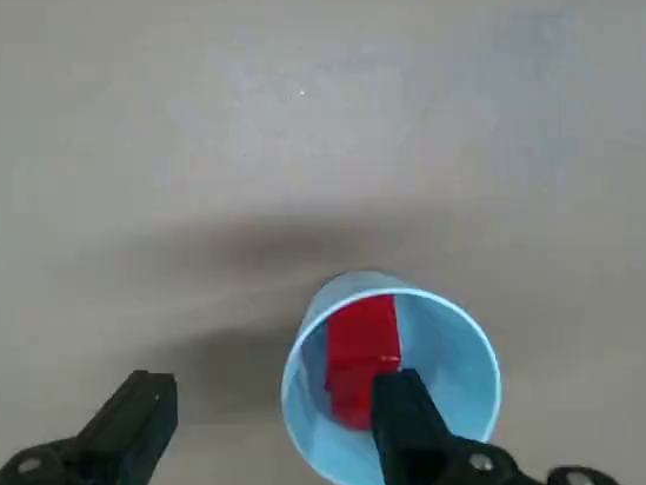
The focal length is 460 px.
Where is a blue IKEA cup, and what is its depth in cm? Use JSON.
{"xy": [445, 344], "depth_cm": 19.0}
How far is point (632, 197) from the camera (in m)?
0.235
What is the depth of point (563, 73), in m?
0.227
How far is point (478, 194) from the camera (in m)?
0.233
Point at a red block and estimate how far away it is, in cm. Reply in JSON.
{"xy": [364, 334], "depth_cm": 19.3}
